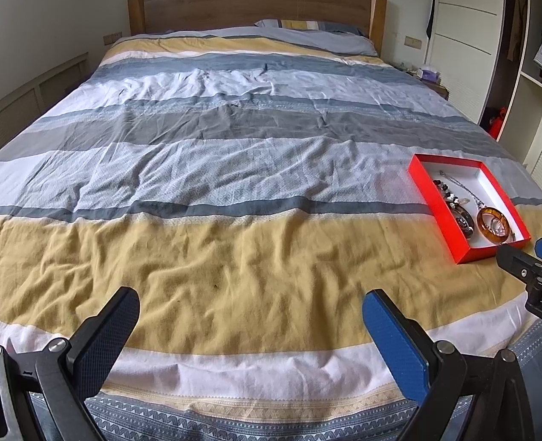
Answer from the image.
Between the point at [210, 3] and the point at [446, 135], which is at greater depth?
The point at [210, 3]
Between the point at [107, 172] and the point at [265, 403], which is at greater depth?
The point at [107, 172]
Between the point at [94, 227] and the point at [288, 313], which is at greater depth?
The point at [94, 227]
